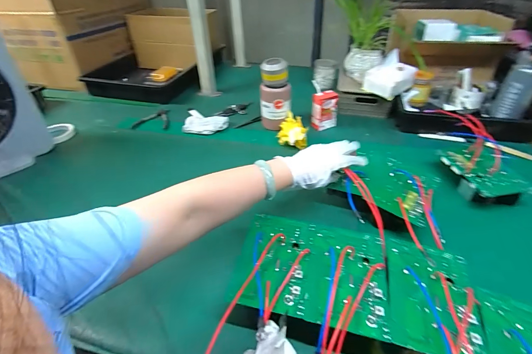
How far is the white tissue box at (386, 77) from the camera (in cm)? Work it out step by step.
Opposite edges: (362, 88), (399, 56)
Actual size across the view ≈ 15.0 cm
Apparent size = √((399 - 362)² + (88 - 56)²) = 49 px
Focal length ≈ 280 px
Depth = focal length · actual size / apparent size = 280 · 15.0 / 49 = 85.7 cm
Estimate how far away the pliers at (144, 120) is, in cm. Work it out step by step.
Opposite edges: (132, 124), (169, 124)
Actual size across the view ≈ 11.9 cm
Apparent size = 169 - 132 = 37 px
Depth = focal length · actual size / apparent size = 280 · 11.9 / 37 = 90.1 cm
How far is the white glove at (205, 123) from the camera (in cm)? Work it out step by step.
Opposite edges: (185, 119), (226, 128)
Actual size across the view ≈ 12.8 cm
Apparent size = √((226 - 185)² + (128 - 119)²) = 42 px
Depth = focal length · actual size / apparent size = 280 · 12.8 / 42 = 85.3 cm
